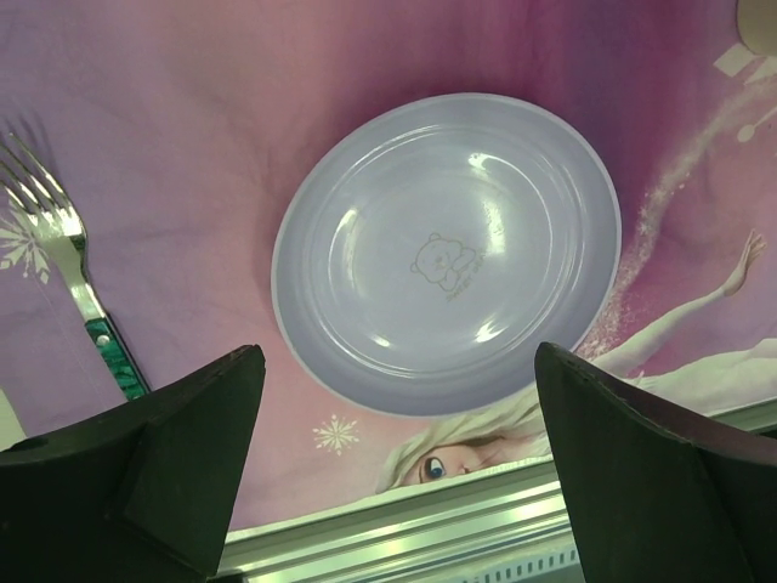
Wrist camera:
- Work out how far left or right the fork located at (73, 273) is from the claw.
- About 0.174m left.
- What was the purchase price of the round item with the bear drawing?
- The purchase price cannot be determined from the photo.
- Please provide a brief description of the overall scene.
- The photo shows tableware viewed from above on a pink and purple covering decorated with snowflakes and a pale-haired illustrated character. Two dark gripper fingers extend into view from the lower corners, and a metallic rail runs along the bottom edge.
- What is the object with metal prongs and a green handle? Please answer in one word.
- Fork
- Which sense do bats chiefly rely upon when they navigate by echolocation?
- Bats chiefly rely upon their sense of hearing when they navigate by echolocation.
